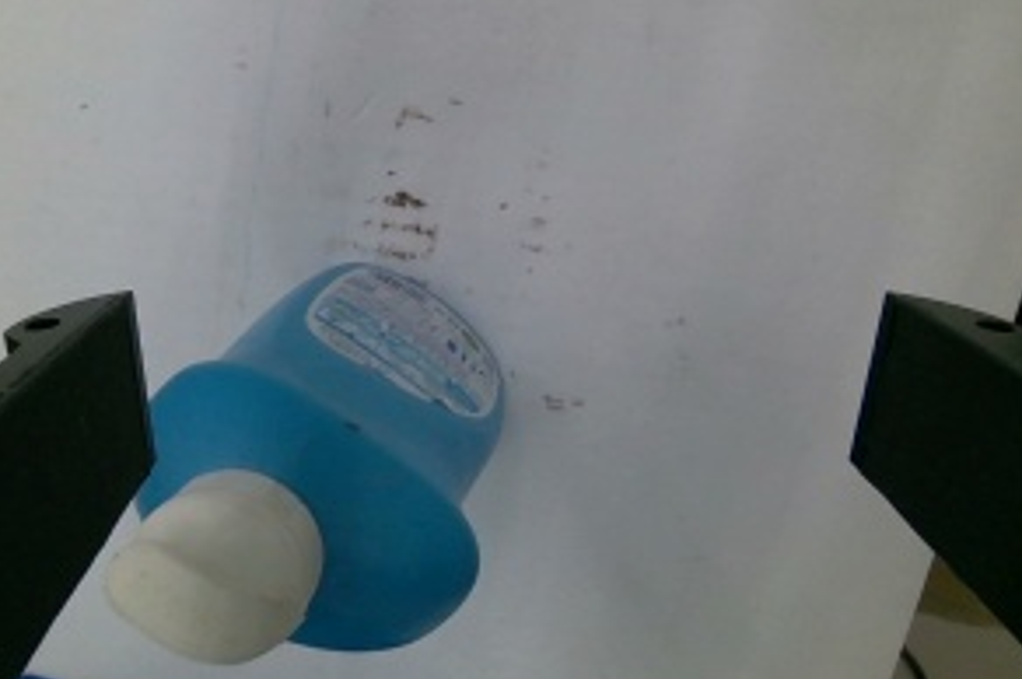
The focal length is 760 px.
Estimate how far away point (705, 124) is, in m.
0.288
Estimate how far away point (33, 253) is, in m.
0.333
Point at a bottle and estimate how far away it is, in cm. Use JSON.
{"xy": [327, 432], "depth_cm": 15.6}
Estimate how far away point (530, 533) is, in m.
0.326
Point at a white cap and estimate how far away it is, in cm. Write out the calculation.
Position in the image: (215, 575)
Edges: (155, 513), (294, 624)
Apparent span = √((294 − 155)² + (624 − 513)²) = 178 px
Actual span ≈ 3.1 cm
Distance from the camera = focal length × actual span ÷ apparent span = 760 × 3.1 ÷ 178 = 13.2 cm
